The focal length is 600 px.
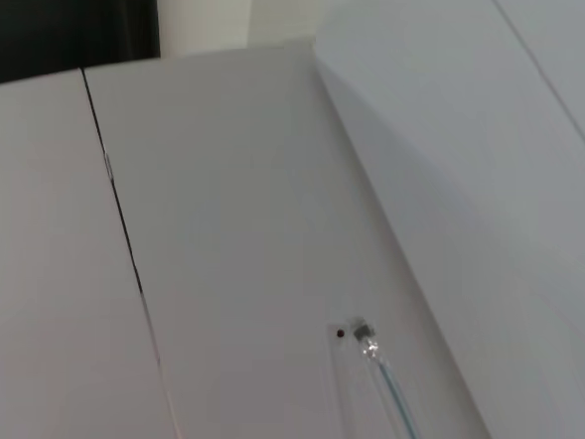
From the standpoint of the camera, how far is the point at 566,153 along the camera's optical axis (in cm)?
52.2

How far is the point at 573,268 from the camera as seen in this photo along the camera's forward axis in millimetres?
541

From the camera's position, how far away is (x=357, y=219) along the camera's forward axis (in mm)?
790

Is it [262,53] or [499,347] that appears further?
[262,53]

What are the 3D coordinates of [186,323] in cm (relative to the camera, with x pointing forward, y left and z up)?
(70.4, 12.4, -12.2)

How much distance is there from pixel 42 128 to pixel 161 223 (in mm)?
205

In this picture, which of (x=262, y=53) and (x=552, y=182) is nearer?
(x=552, y=182)

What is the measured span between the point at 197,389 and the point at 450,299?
31.1cm

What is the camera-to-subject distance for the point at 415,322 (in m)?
0.75

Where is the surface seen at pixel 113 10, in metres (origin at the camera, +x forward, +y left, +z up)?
(1.772, 0.521, 0.609)

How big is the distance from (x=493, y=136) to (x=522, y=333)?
7.97 inches

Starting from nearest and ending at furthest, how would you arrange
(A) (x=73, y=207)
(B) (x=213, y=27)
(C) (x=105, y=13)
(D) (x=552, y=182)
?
(D) (x=552, y=182) → (A) (x=73, y=207) → (B) (x=213, y=27) → (C) (x=105, y=13)

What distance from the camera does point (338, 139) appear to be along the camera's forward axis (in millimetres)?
840

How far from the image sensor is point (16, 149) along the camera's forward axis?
0.77 m

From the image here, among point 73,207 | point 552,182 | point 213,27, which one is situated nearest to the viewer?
point 552,182

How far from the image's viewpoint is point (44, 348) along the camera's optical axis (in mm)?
674

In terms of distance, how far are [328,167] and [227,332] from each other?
0.26m

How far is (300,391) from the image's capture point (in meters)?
0.69

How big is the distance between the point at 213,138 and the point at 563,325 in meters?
0.48

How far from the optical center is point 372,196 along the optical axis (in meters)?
0.81

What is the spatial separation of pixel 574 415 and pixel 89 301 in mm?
526

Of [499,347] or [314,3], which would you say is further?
[314,3]

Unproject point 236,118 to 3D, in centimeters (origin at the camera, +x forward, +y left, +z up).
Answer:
(83.1, 7.7, 13.9)
